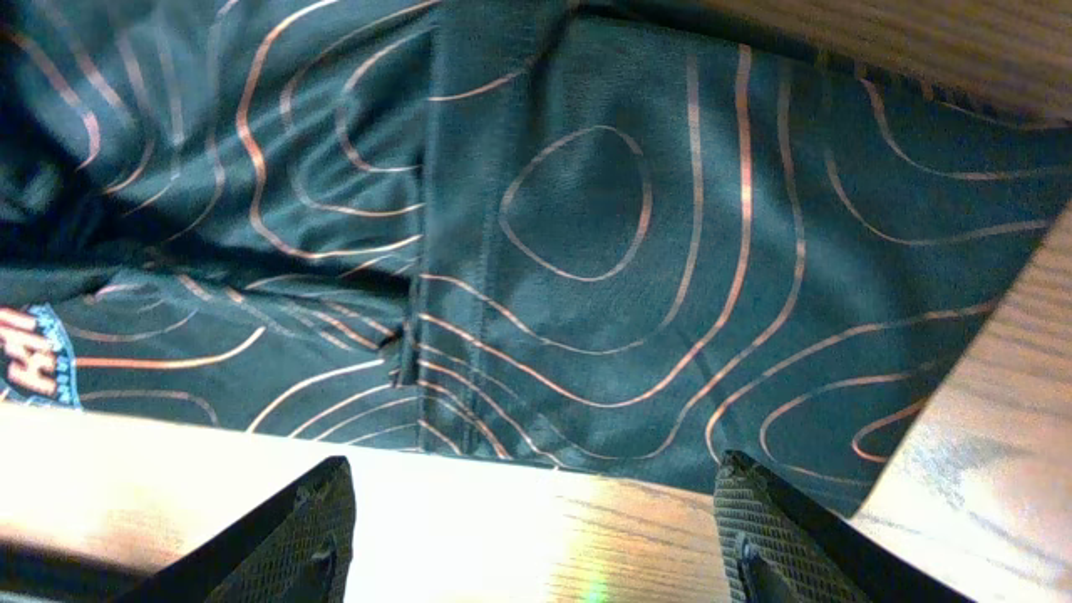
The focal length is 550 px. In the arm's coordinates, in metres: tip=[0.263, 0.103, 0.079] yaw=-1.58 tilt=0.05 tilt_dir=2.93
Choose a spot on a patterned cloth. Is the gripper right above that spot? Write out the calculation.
Patterned cloth: pixel (587, 237)
Going straight down, the gripper lands at: (535, 289)
Gap right in the picture: about 0.015 m
Gap up in the picture: about 0.017 m
Picture right, in the arm's axes = (cos(yaw), sin(yaw)) = (cos(-1.58), sin(-1.58)) = (-0.009, -1.000)
Picture up, in the arm's axes = (-sin(yaw), cos(yaw)) = (1.000, -0.009)
Move = gap right * picture right + gap up * picture up = 0.015 * (-0.009, -1.000) + 0.017 * (1.000, -0.009) = (0.017, -0.015) m
New position = tip + move = (0.263, 0.103) + (0.017, -0.015) = (0.280, 0.088) m
Distance to move = sqrt(0.017^2 + (-0.015)^2) = 0.023 m
Lined up (within 0.02 m)? 0.023 >= 0.02, so no
